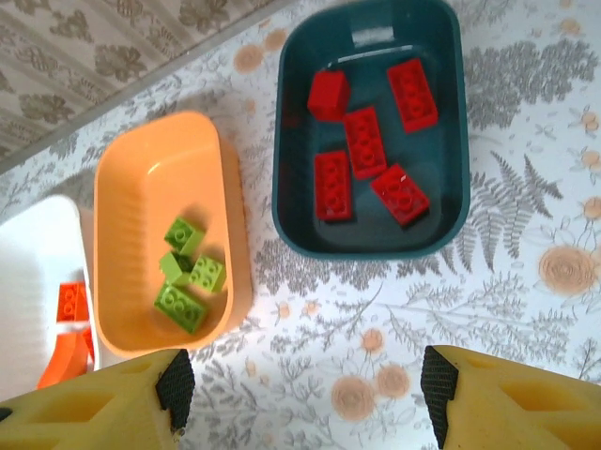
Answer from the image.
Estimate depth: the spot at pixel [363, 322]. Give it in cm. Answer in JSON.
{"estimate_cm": 34.9}
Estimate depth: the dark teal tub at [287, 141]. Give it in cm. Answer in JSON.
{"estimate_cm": 35.5}
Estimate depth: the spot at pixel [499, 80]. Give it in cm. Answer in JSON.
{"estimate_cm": 35.1}
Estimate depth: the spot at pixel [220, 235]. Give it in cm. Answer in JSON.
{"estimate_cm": 41.5}
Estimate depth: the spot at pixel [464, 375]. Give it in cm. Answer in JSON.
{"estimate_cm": 7.2}
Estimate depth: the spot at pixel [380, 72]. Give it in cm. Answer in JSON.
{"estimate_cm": 38.7}
